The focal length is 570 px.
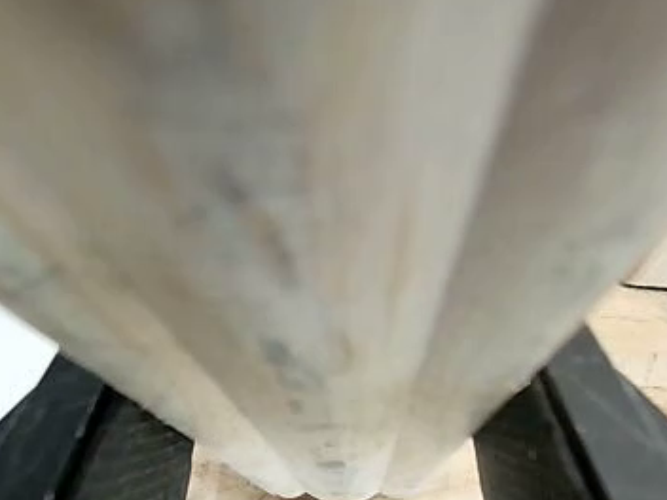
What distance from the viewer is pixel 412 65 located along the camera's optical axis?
34 millimetres

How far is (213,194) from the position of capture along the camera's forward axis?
41 millimetres

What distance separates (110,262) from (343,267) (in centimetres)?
1.9

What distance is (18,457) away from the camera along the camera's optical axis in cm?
6.0

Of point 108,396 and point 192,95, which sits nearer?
point 192,95

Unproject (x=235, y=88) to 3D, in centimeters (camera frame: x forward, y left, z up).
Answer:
(3.4, 0.6, 1.0)

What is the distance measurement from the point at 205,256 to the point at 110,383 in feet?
0.095

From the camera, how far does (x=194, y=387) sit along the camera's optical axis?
64 millimetres

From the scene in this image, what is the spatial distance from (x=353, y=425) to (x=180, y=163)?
0.138 ft

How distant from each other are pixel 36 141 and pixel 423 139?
0.026m

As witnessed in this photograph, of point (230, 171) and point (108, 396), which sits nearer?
point (230, 171)

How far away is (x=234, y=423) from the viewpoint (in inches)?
2.84

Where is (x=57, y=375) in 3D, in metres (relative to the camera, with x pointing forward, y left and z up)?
(0.068, 0.033, -0.015)

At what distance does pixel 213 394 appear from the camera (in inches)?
2.56

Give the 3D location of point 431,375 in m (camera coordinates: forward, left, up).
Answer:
(0.062, -0.010, -0.014)

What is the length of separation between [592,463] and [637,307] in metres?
0.178

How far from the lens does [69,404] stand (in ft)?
0.211

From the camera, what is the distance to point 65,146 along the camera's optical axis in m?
0.039

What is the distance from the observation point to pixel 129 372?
0.062 metres

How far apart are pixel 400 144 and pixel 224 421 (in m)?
0.048
